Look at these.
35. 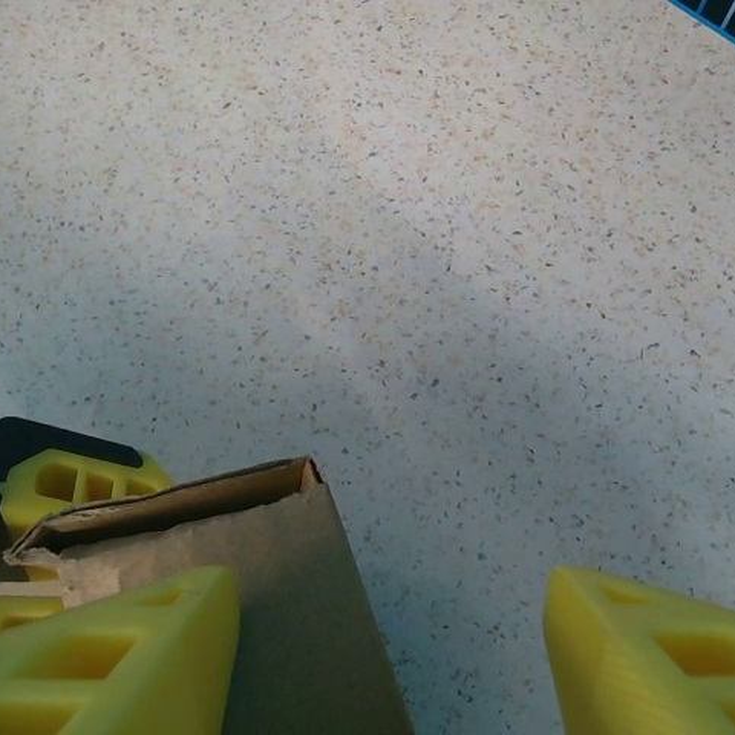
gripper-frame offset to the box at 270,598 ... 2.0 centimeters left, 0.5 centimeters down, 0.4 centimeters forward
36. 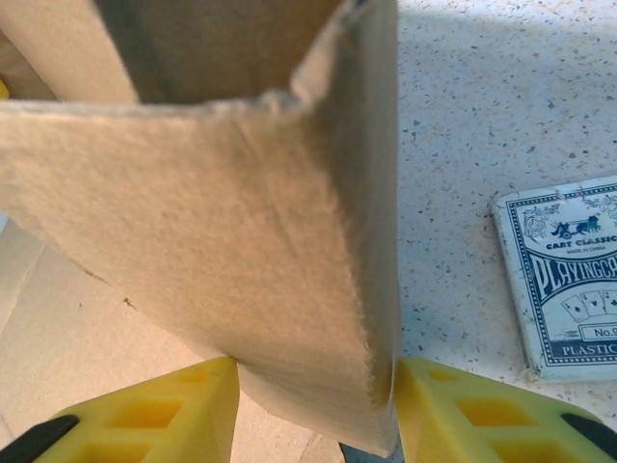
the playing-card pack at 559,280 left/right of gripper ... Right
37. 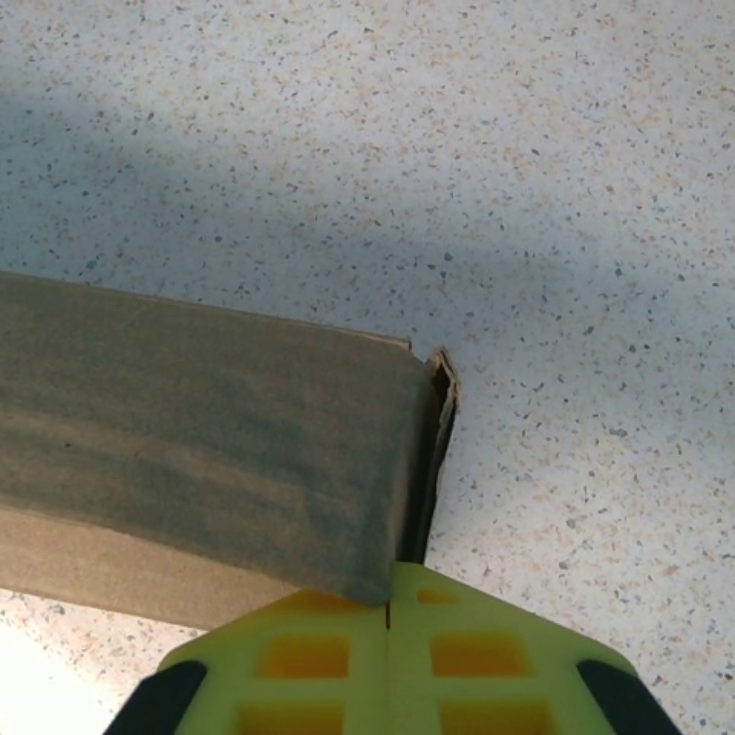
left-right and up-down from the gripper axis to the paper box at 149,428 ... 3.8 centimeters left, 2.3 centimeters up
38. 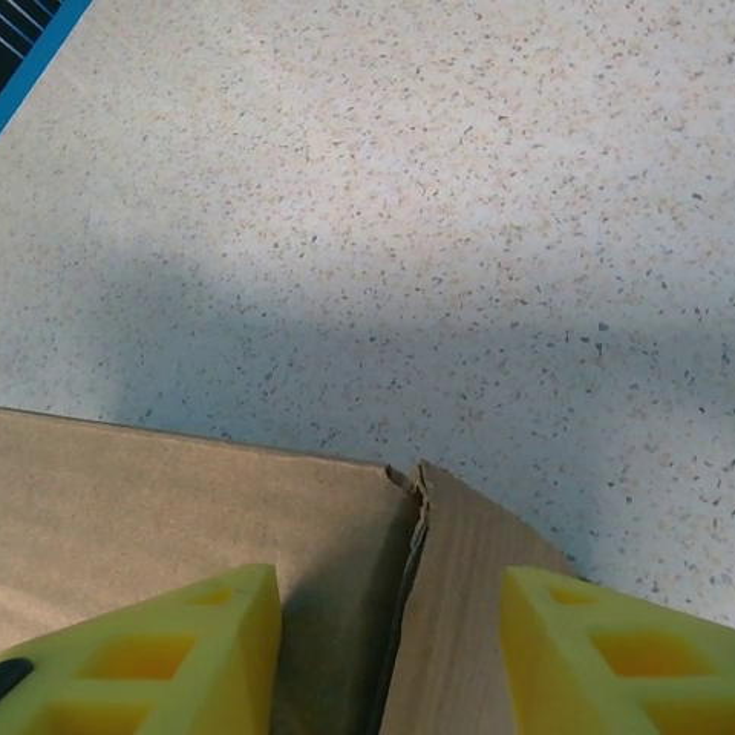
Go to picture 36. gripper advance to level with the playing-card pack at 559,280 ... 7.5 centimeters
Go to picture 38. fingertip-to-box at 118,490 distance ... 6.5 centimeters
